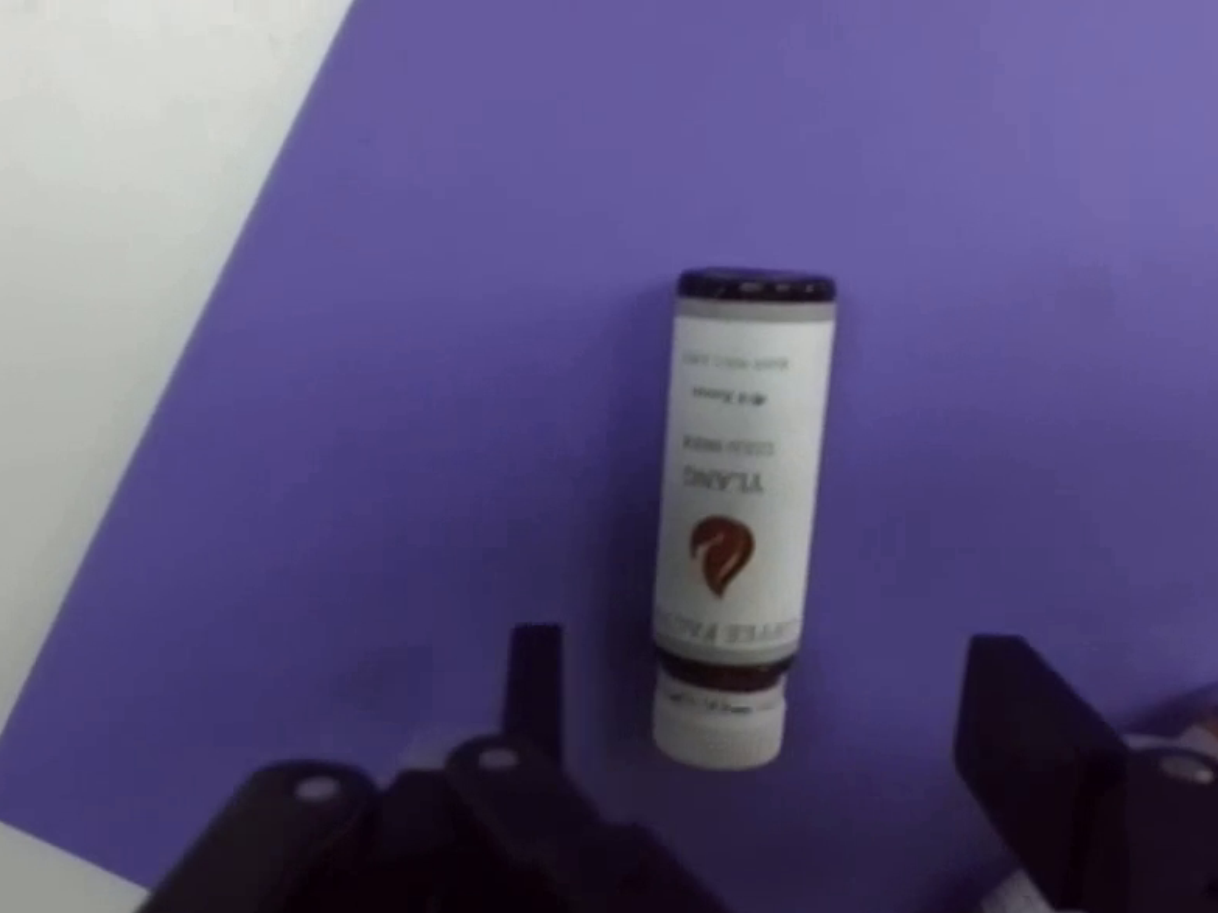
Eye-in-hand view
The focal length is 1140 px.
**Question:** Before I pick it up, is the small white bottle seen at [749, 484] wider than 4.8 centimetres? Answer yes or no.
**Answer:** No

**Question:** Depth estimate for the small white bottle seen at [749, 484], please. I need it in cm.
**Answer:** It's roughly 17.5 centimetres from the lens.

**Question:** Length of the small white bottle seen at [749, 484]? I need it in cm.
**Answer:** Roughly 8.2 centimetres at its longest.

